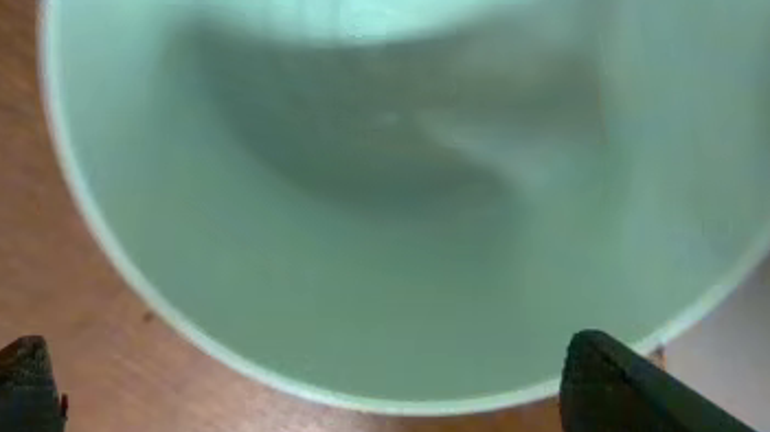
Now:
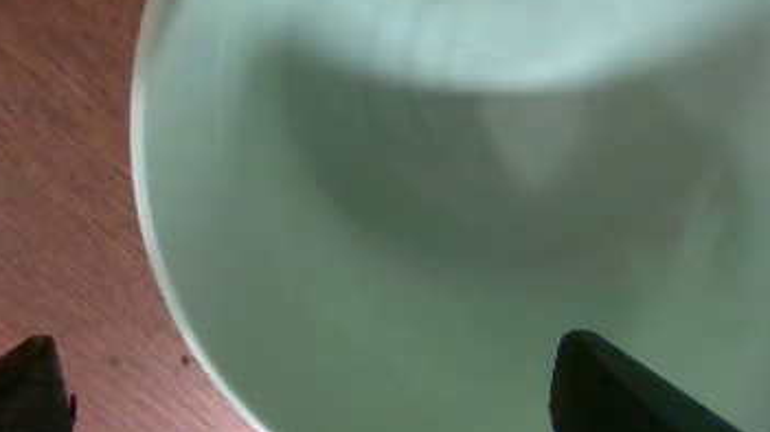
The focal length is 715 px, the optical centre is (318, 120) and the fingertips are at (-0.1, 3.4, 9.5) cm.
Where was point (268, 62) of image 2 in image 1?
[183, 41]
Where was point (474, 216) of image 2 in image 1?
[379, 155]
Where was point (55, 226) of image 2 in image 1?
[19, 209]
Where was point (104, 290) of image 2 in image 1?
[69, 262]
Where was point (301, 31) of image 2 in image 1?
[207, 9]
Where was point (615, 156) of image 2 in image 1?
[492, 88]
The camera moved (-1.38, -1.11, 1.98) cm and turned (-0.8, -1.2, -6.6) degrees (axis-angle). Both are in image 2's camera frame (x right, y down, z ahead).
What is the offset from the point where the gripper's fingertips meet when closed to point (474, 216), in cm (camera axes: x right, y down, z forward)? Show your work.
Match in image 1: (379, 155)
Lens distortion: small
Without the rotation = (379, 155) rotated by (0.8, 1.2, 6.6) degrees = (390, 153)
Shift in x = 390 − 474 = -84 px
Pixels from centre = 390 − 318 = 72 px
Depth = (focal length × move right − pixels from centre × move ahead) ÷ shift = (715 × (-1.38) − 72 × 1.98) ÷ (-84) = (-986.7 − 142.56) ÷ (-84) = -1129.26 ÷ (-84) = 13.4 cm
Right of the camera = (x − centre x) × depth ÷ focal length = (474 − 318) × 13.4 ÷ 715 = 2.9 cm
Down from the camera = (y − centre y) × depth ÷ focal length = (216 − 120) × 13.4 ÷ 715 = 1.8 cm
Offset = (right, down, depth) − fingertips = (2.9, 1.8, 13.4) − (-0.1, 3.4, 9.5) = (3.0, -1.6, 3.9) cm
Is that point where the fingertips would close? no
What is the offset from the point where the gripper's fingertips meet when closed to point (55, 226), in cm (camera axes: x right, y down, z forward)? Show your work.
Match in image 1: (19, 209)
Lens distortion: small
Without the rotation = (19, 209) rotated by (0.8, 1.2, 6.6) degrees = (29, 164)
Shift in y = 164 − 226 = -62 px
Pixels from centre = 164 − 120 = 44 px
Depth = (focal length × move down − pixels from centre × move ahead) ÷ shift = (715 × (-1.11) − 44 × 1.98) ÷ (-62) = (-793.65 − 87.12) ÷ (-62) = -880.77 ÷ (-62) = 14.2 cm
Right of the camera = (x − centre x) × depth ÷ focal length = (55 − 318) × 14.2 ÷ 715 = -5.2 cm
Down from the camera = (y − centre y) × depth ÷ focal length = (226 − 120) × 14.2 ÷ 715 = 2.1 cm
Offset = (right, down, depth) − fingertips = (-5.2, 2.1, 14.2) − (-0.1, 3.4, 9.5) = (-5.1, -1.3, 4.7) cm
Is that point where the fingertips would close? no
